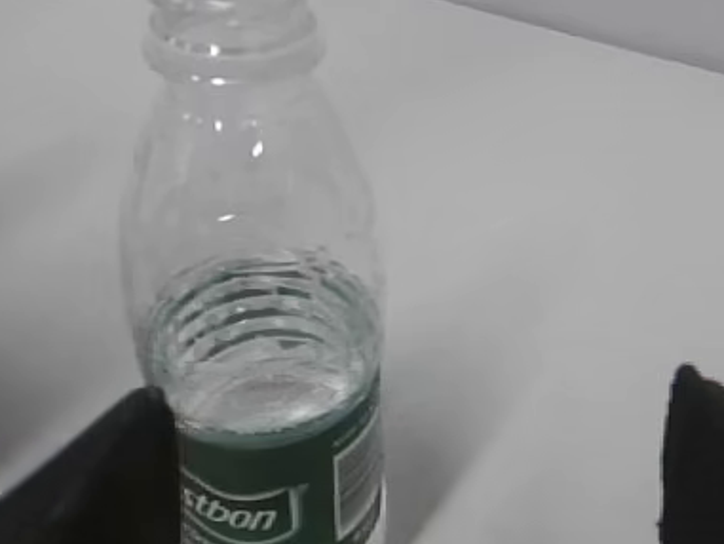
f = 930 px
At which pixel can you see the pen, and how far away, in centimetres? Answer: This image doesn't seem to have a pen in it.
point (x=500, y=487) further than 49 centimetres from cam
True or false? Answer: False.
